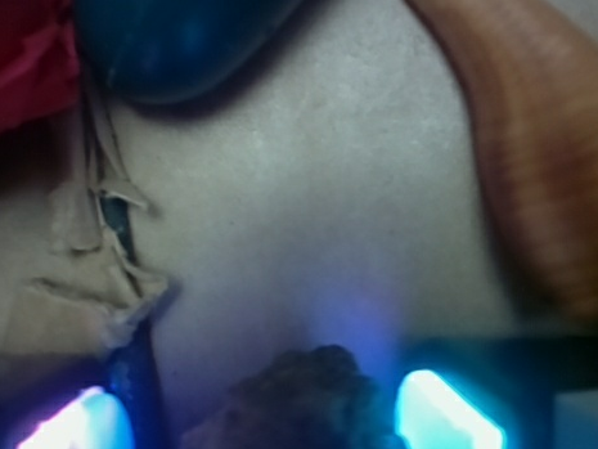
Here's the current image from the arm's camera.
Operator: Between the surface at column 446, row 257 and the tan spiral shell near column 543, row 162, how far is it? Answer in a sentence.
Robot: The direct distance between the tan spiral shell near column 543, row 162 and the surface at column 446, row 257 works out to 0.018 m.
Operator: Estimate the camera's range to the surface at column 476, row 344. Answer in a sentence.
Robot: The surface at column 476, row 344 lies at roughly 0.066 m from the camera.
Operator: Estimate the true distance between the surface at column 158, row 311 and the surface at column 368, row 214. Answer in a sentence.
Robot: From the surface at column 158, row 311 to the surface at column 368, row 214 it is 0.034 m.
Operator: I need the actual distance from the surface at column 235, row 152 to the surface at column 476, row 344, not the on-screen one. Answer in a sentence.
Robot: Measured point to point, the surface at column 235, row 152 and the surface at column 476, row 344 are 0.046 m apart.
Operator: depth of the tan spiral shell near column 543, row 162
Answer in a sentence.
Robot: The tan spiral shell near column 543, row 162 has a depth from the camera of 0.054 m.
Operator: Depth to the surface at column 446, row 257, please. Answer in a sentence.
Robot: The range from the camera to the surface at column 446, row 257 is 0.065 m.
Operator: distance the surface at column 299, row 201 and the surface at column 431, row 192
Answer in a sentence.
Robot: The straight-line distance between the surface at column 299, row 201 and the surface at column 431, row 192 is 0.019 m.
Operator: How far back from the lens is the surface at column 158, row 311? Answer in a sentence.
Robot: The depth of the surface at column 158, row 311 is 0.060 m.
